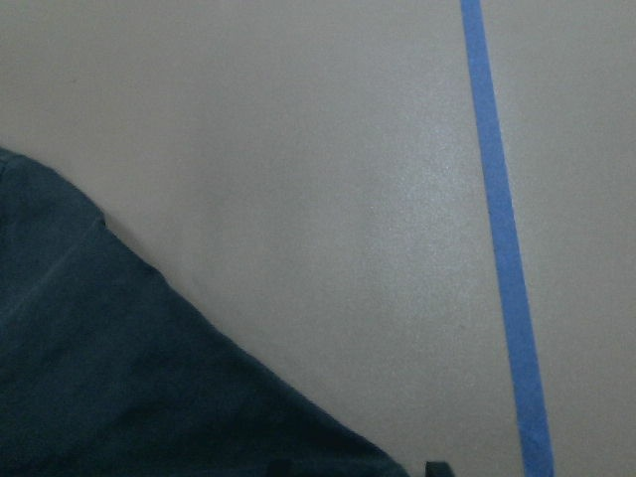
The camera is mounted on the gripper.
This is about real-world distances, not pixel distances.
Measured point to point, the point at (433, 162) and the point at (286, 43) are 0.107 meters apart.
The range from the camera to the point at (387, 297) is 0.182 meters.
Seen from the camera, the point at (433, 162) lies at a depth of 0.205 meters.
The distance between the camera and the point at (199, 346) comes out to 0.181 meters.
As for the point at (229, 435) and the point at (34, 159), the farther away is the point at (34, 159).
Measured from the camera, the point at (286, 43) is 0.246 meters away.
